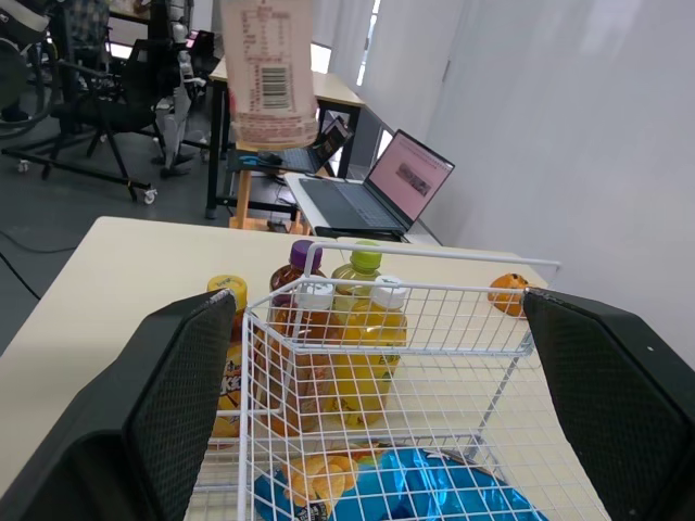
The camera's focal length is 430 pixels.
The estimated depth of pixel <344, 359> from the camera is 0.367 m.
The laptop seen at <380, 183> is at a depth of 1.328 m.
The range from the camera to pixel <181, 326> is 0.074 m.
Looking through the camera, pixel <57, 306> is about 0.503 m away.
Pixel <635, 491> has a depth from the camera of 0.066 m.
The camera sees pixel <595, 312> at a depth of 0.077 m.
